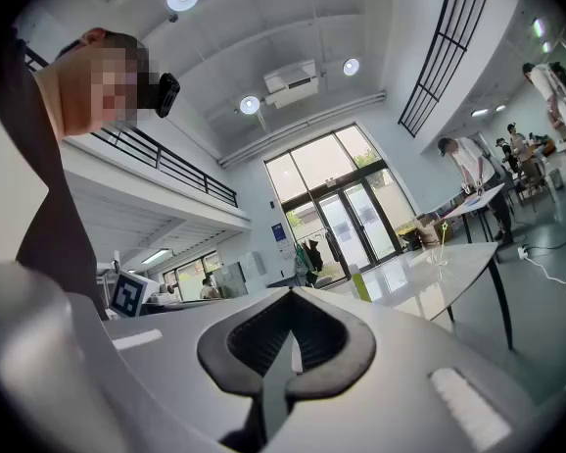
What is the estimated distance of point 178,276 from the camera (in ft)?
16.130

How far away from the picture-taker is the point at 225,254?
4.215 metres

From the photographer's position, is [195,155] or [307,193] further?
[307,193]

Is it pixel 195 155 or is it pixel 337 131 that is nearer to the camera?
pixel 195 155

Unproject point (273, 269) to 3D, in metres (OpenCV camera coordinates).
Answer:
(-0.246, 1.111, 3.803)

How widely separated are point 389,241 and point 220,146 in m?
5.839

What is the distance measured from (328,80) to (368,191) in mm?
3882

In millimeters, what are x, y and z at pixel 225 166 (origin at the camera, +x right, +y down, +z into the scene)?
(-1856, -1903, 4367)

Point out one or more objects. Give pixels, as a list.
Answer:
- table [446,276]

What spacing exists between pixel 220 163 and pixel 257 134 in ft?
5.082

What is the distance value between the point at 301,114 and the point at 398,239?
479.2cm

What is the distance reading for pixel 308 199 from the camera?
407.1 cm

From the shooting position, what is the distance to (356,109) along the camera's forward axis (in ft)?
12.334

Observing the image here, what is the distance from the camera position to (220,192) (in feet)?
12.209

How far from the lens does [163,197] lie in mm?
1678

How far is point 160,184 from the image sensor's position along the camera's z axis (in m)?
1.642

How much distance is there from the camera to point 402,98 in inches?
102.62
